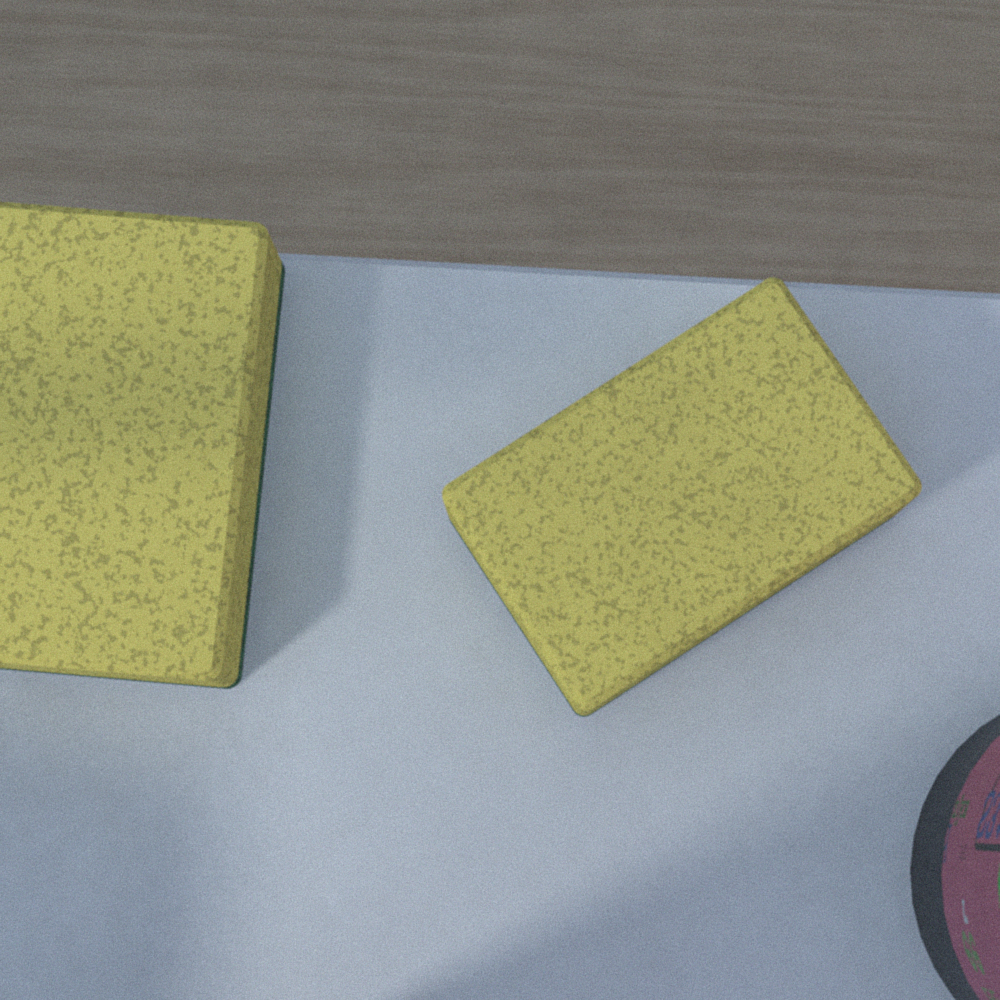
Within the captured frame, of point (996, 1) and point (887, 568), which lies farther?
point (996, 1)

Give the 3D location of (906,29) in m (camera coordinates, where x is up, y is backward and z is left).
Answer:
(0.272, -1.208, -0.235)

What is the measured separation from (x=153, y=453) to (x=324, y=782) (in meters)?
0.088

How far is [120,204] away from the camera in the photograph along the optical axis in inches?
47.37

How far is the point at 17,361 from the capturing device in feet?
1.549

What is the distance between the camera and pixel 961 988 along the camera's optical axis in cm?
45.7

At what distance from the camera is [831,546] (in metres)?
0.460

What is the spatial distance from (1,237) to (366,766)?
14.8 cm

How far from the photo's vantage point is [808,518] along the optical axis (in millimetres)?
461

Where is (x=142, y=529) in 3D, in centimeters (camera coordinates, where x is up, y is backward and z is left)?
(-0.7, -46.6, 8.0)

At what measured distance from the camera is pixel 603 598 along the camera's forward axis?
45.9cm

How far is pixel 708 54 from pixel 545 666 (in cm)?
78.7

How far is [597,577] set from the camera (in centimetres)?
46.0

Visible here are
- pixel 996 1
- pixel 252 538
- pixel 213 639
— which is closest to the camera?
pixel 213 639

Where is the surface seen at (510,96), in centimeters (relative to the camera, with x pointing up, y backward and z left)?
(23.3, -120.8, -0.6)

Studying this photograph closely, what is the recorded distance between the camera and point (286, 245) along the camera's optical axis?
1.197m

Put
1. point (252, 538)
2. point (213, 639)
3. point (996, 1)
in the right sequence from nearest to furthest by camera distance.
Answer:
point (213, 639), point (252, 538), point (996, 1)

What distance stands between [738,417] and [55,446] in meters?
0.153

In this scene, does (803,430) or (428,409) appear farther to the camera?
(428,409)

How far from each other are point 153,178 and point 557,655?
0.808m

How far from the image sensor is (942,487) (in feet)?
1.632

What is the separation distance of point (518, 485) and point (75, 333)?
10.6cm
